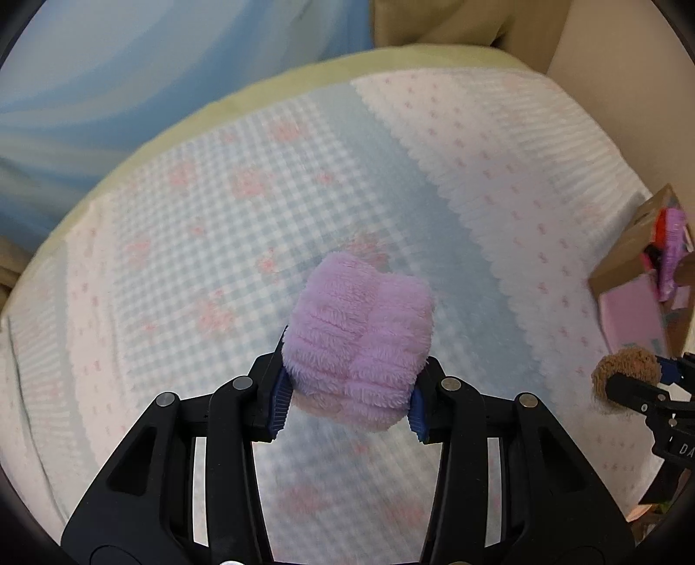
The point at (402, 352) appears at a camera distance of 3 inches.
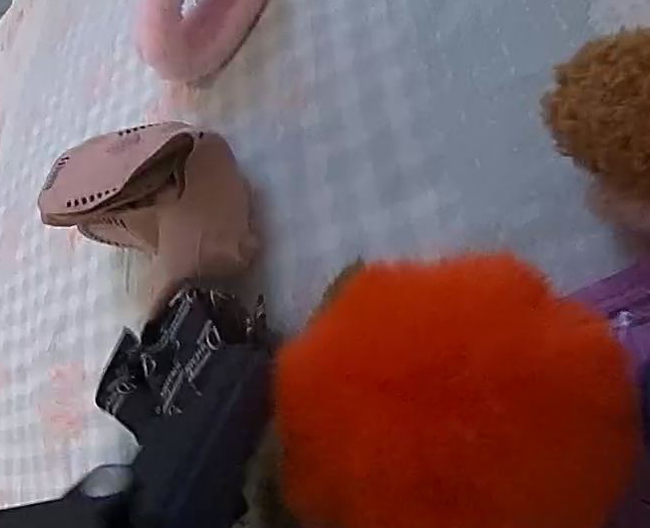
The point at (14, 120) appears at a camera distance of 18 inches.
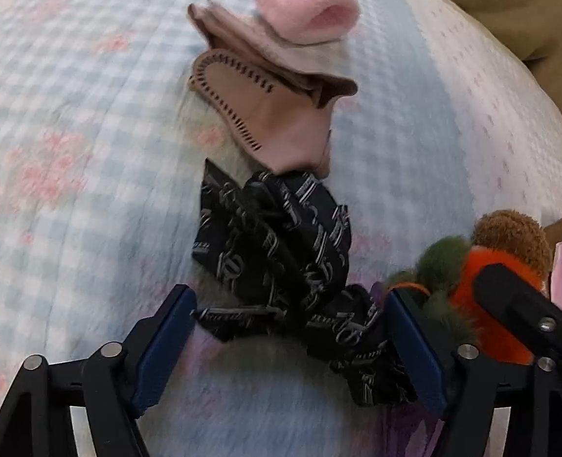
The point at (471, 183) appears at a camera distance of 7 inches.
